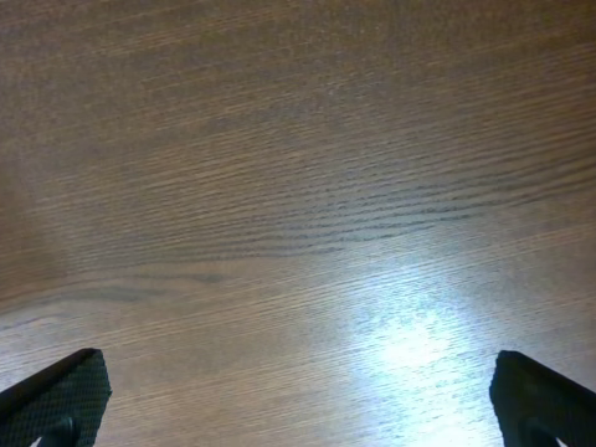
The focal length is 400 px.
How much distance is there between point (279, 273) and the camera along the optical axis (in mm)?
245

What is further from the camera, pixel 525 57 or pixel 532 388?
pixel 525 57

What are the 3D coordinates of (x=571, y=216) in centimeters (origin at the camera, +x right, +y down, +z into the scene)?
(17.0, -0.4, 24.9)

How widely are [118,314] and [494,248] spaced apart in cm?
23.6

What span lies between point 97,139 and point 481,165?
21.4cm

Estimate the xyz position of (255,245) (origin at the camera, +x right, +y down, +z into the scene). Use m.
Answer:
(-0.025, 0.013, 0.238)

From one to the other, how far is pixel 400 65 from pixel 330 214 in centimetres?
8.9

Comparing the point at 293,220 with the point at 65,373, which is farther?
the point at 293,220

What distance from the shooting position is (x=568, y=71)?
22.1 cm

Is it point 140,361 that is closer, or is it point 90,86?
point 90,86

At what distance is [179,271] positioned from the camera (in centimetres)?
24.0

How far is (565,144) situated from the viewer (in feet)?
0.766

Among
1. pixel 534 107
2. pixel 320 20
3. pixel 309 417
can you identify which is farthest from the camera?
pixel 309 417

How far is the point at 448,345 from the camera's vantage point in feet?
0.891

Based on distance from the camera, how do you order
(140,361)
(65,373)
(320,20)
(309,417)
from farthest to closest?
(309,417) → (140,361) → (320,20) → (65,373)

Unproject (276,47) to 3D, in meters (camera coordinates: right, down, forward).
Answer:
(-0.011, -0.090, 0.205)

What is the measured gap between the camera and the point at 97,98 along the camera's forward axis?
0.675ft

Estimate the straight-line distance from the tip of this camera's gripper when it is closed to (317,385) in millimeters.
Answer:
194

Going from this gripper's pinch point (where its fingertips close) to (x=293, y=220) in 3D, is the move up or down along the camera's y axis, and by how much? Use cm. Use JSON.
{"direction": "up", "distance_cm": 3.6}

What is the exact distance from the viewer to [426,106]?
22.0 cm

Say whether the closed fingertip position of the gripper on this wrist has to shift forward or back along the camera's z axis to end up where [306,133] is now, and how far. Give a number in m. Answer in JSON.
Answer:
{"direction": "forward", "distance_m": 0.125}

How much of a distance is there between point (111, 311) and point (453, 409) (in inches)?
9.61

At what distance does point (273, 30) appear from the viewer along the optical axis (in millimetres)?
202

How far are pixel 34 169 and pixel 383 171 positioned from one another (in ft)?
0.628

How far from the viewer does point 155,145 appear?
21.6 centimetres

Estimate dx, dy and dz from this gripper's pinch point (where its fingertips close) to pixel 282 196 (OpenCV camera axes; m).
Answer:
(-0.008, -0.050, 0.135)

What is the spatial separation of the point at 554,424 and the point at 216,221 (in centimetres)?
18.8
